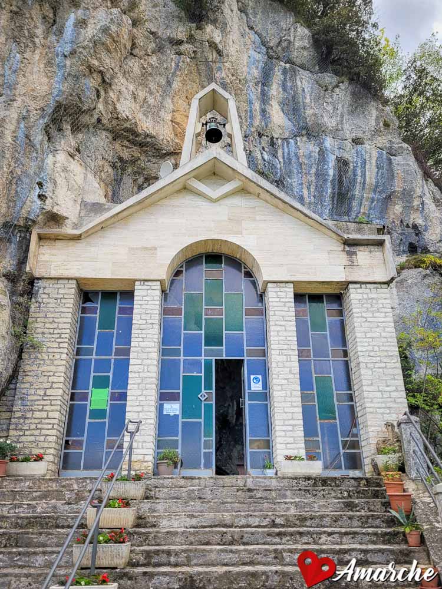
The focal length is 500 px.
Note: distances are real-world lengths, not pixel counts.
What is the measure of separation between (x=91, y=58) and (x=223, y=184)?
450cm

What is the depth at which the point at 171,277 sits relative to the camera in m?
10.9

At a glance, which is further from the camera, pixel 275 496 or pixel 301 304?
pixel 301 304

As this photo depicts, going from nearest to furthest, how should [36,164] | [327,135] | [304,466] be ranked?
[304,466] < [36,164] < [327,135]

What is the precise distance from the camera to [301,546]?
563 cm

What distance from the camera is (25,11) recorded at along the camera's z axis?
36.2 ft

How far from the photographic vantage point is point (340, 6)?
776 inches

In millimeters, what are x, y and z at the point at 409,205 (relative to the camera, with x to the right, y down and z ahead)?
(6178, -2930, 16297)

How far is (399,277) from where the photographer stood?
13453 millimetres

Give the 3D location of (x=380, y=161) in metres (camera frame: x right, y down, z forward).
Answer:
(5.39, -4.51, 16.80)

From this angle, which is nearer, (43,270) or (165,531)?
(165,531)

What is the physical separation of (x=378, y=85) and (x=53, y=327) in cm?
1552

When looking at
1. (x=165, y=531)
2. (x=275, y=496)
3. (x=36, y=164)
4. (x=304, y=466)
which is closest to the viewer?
(x=165, y=531)

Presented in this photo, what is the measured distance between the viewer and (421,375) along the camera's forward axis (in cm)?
1158

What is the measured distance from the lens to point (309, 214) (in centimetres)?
1070

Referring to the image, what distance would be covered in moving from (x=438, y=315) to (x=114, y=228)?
7.56m

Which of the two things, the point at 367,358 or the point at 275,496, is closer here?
the point at 275,496

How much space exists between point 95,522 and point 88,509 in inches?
48.7

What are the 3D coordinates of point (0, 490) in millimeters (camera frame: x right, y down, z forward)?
(-3074, 2738, 6918)

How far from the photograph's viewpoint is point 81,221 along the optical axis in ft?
36.9

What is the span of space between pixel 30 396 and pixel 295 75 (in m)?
14.9

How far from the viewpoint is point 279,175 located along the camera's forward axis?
16406mm

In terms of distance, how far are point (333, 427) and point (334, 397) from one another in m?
0.60
